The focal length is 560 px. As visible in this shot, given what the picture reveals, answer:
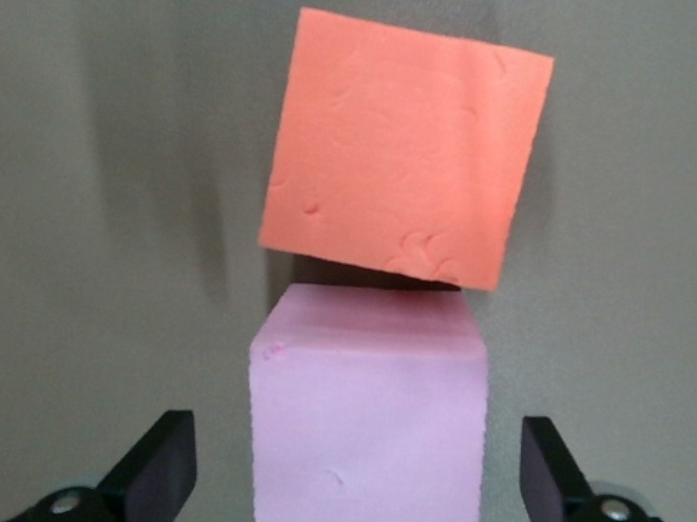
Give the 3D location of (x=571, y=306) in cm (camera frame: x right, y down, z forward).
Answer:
(8.2, 1.7, 19.9)

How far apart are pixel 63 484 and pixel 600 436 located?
0.699 ft

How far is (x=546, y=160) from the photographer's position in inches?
7.41

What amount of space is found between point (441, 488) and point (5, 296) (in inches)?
6.85

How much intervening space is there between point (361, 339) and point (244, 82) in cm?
10.1

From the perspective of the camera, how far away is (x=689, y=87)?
0.584ft

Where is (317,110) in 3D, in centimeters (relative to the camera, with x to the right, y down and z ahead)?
(-0.7, -3.6, 13.4)

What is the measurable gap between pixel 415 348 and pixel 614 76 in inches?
4.67

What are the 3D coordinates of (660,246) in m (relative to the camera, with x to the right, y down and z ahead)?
(0.113, -0.005, 0.191)

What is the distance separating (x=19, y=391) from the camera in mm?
226

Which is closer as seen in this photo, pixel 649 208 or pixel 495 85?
pixel 495 85

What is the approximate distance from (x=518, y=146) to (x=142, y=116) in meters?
0.13

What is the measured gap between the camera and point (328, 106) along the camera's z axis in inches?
5.24

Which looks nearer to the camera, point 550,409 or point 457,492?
point 457,492

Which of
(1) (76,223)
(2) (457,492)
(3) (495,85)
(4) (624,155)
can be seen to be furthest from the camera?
(1) (76,223)

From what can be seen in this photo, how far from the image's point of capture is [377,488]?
15.1cm

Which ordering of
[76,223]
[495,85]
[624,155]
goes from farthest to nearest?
[76,223], [624,155], [495,85]

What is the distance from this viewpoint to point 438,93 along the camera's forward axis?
0.13 metres

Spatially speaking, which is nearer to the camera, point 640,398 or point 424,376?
point 424,376

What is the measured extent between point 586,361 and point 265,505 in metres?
0.12

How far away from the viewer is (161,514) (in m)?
0.14

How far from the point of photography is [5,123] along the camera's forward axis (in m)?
0.20

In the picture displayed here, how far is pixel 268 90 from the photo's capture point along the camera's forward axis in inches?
7.55
